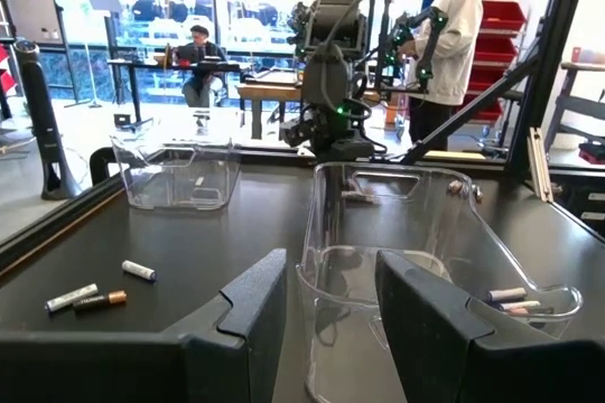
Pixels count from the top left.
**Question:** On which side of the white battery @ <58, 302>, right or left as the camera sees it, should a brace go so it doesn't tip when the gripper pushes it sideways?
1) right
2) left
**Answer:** 2

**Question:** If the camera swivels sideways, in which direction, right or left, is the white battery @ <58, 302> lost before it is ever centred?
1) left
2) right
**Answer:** 2

